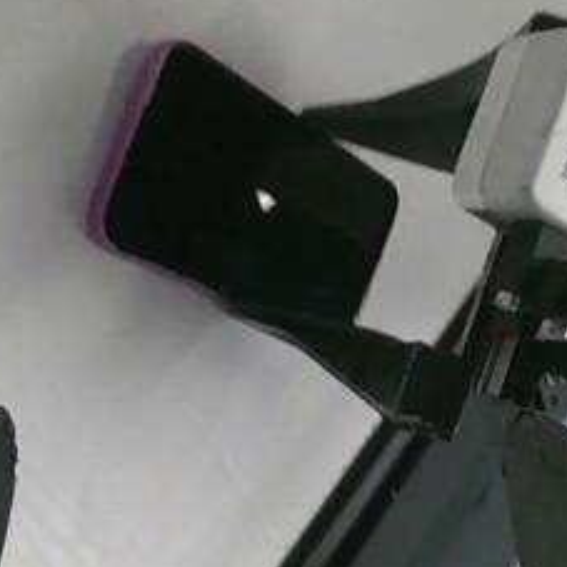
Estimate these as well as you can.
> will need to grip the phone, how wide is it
70 millimetres
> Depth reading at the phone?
330 millimetres
